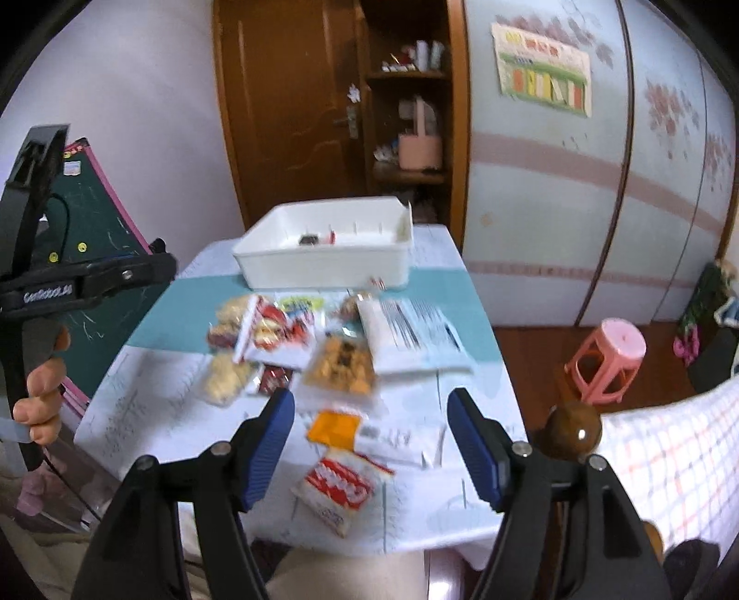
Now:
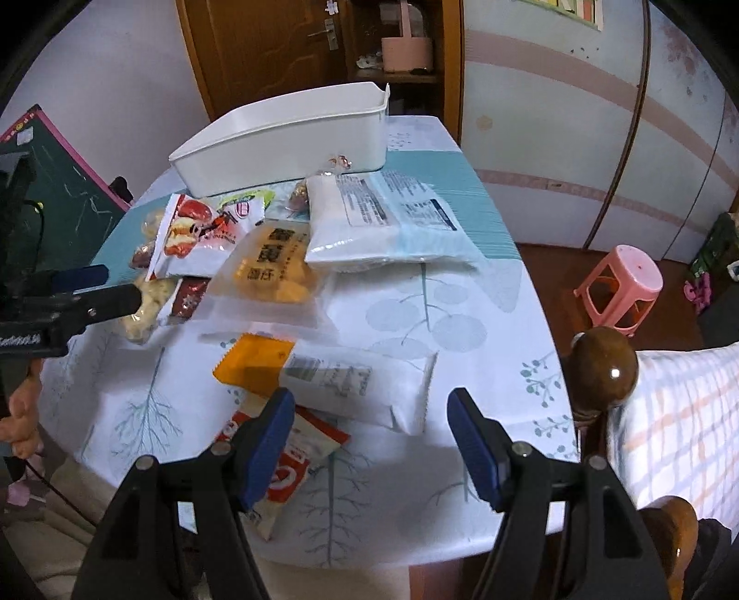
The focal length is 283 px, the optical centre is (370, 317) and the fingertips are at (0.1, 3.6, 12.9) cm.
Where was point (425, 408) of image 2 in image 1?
[441, 453]
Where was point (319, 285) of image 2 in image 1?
[376, 383]
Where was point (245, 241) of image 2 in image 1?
[319, 346]
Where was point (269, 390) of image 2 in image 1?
[346, 445]
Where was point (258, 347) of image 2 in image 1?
[337, 419]
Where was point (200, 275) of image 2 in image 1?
[281, 365]
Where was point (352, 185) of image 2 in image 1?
[393, 313]
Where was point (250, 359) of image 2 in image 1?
[332, 427]
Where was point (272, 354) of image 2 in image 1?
[348, 424]
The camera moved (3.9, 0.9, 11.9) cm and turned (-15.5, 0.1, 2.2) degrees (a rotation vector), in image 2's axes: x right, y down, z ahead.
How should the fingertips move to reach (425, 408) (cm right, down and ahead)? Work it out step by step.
Match in image 1: (441, 453)
Lens distortion: too large to triangulate
Depth by eye ≈ 14.1 cm
Right of the camera ≈ 2.9 cm
Down from the camera ≈ 4.7 cm
From the fingertips = (right, down, depth) - fingertips = (2.9, 4.7, 14.1) - (0.1, 3.6, 12.9) = (2.8, 1.1, 1.2) cm
Between the fingers? maybe
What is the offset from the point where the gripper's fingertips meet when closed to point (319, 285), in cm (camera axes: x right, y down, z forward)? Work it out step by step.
Match in image 1: (376, 383)
Lens distortion: small
With the camera's turn undone = (376, 383) rotated by (15.5, -0.1, -2.2) degrees = (376, 305)
Shift in x = 376 - 319 = 57 px
Pixels from centre = 376 - 370 = 6 px
Depth = (focal length × move right - pixels from centre × move ahead) / shift = (283 × 3.9 - 6 × 11.9) / 57 = (1103.7 - 71.4) / 57 = 1032.3 / 57 = 18.1 cm
Right of the camera = (x - centre x) × depth / focal length = (319 - 370) × 18.1 / 283 = -3.3 cm
Down from the camera = (y - centre y) × depth / focal length = (285 - 317) × 18.1 / 283 = -2.0 cm
From the fingertips = (right, down, depth) - fingertips = (-3.3, -2.0, 18.1) - (0.1, 3.6, 12.9) = (-3.4, -5.6, 5.2) cm
Between the fingers? no
